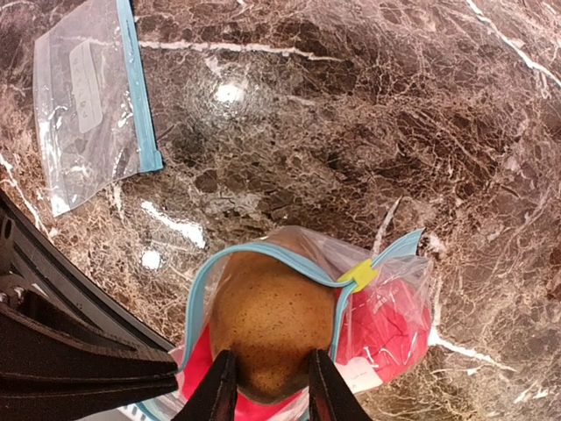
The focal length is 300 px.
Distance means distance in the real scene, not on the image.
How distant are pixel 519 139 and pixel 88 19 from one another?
0.37 metres

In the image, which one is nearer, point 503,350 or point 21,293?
point 21,293

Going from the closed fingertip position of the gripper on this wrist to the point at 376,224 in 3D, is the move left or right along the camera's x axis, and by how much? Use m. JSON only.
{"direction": "right", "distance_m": 0.065}

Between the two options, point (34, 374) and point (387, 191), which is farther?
point (387, 191)

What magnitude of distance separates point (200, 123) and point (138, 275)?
0.12 m

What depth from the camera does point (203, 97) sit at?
19.4 cm

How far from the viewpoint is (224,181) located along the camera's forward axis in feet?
0.64

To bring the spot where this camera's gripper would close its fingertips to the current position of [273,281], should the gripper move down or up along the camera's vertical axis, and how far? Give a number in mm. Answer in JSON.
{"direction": "up", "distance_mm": 27}

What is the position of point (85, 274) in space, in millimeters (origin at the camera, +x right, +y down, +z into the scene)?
(-165, 56, 227)

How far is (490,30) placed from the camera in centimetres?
15.1

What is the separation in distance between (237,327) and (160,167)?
0.469 feet

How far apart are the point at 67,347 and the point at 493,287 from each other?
238 millimetres

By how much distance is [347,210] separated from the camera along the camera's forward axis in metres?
0.18

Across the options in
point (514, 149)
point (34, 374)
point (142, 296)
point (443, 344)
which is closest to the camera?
point (34, 374)

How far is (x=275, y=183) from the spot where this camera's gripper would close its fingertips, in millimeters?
119

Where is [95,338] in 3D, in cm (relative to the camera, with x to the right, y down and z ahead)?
(-6.3, 4.5, 8.7)

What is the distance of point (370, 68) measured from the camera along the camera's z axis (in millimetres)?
172

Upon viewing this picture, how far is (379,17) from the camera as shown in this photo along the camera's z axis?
0.548 ft

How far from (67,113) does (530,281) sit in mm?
404

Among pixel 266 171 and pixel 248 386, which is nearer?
pixel 248 386

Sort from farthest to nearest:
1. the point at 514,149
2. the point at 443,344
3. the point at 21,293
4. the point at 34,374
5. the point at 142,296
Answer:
the point at 142,296
the point at 443,344
the point at 514,149
the point at 21,293
the point at 34,374

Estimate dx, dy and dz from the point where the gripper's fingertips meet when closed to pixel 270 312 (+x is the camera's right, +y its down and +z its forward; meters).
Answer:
(-0.001, -0.019, 0.001)

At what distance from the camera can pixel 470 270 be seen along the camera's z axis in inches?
6.73

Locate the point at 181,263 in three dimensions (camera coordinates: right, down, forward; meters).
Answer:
(-0.065, 0.038, 0.207)

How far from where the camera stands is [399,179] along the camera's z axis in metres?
0.18

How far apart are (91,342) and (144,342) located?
0.16 m

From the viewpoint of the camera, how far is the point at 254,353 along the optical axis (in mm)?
90
